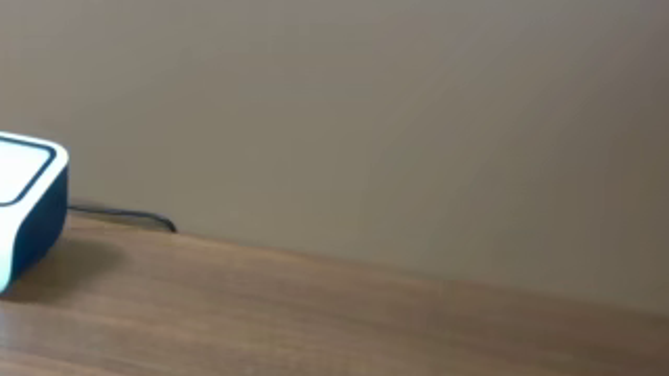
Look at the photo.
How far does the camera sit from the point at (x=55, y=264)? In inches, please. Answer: 20.7 inches
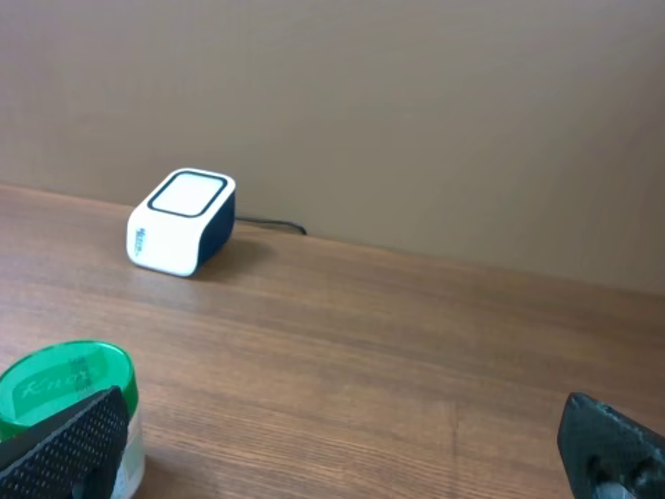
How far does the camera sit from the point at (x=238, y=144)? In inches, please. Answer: 24.0 inches
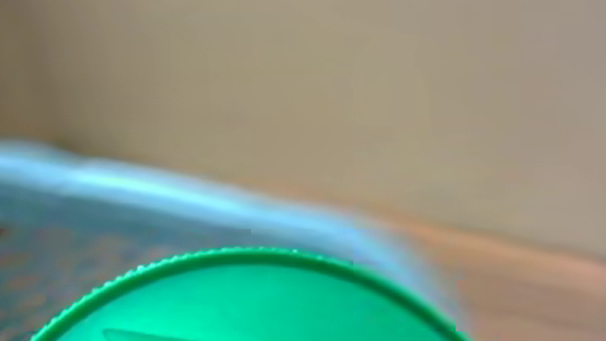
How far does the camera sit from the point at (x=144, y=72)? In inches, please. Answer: 21.9 inches
